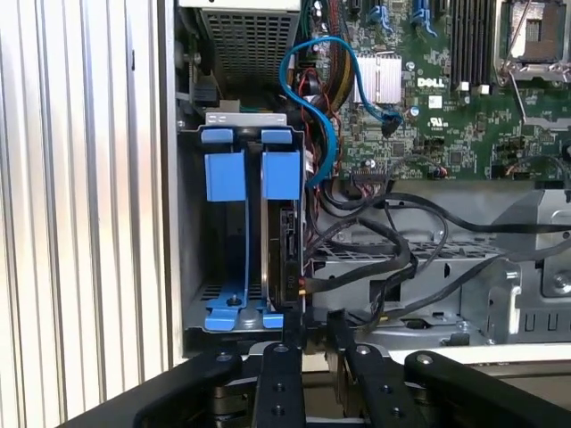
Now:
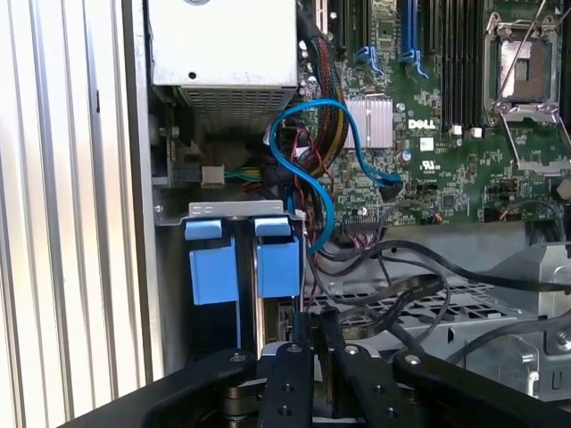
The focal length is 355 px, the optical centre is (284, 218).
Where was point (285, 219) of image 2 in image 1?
[288, 131]
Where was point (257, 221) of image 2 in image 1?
[263, 131]
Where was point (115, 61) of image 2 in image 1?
[149, 21]
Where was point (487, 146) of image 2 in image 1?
[496, 105]
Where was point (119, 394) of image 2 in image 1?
[143, 322]
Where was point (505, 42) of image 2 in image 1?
[517, 3]
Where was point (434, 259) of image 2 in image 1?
[440, 215]
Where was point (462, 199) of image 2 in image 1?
[469, 156]
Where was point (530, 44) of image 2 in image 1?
[543, 5]
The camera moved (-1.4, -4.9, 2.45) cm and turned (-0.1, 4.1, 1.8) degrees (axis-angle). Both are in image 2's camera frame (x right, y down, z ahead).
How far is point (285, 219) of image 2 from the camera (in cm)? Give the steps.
Match in image 1: (288, 131)
Lens distortion: small
Without the rotation = (288, 131) rotated by (0.1, -4.1, -1.8) degrees = (260, 130)
Disparity in y = 130 - 219 = -89 px
Pixels from centre = 130 - 218 = -88 px
Depth = (focal length * move down - pixels from centre * move ahead) / disparity = (355 * (-4.9) - (-88) * 2.45) / (-89) = (-1739.5 - (-215.6)) / (-89) = -1523.9 / (-89) = 17.1 cm
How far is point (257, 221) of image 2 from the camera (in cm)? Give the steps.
Match in image 1: (263, 131)
Lens distortion: small
Without the rotation = (263, 131) rotated by (0.1, -4.1, -1.8) degrees = (235, 131)
Disparity in y = 131 - 221 = -90 px
Pixels from centre = 131 - 218 = -87 px
Depth = (focal length * move down - pixels from centre * move ahead) / disparity = (355 * (-4.9) - (-87) * 2.45) / (-90) = (-1739.5 - (-213.15)) / (-90) = -1526.35 / (-90) = 17.0 cm
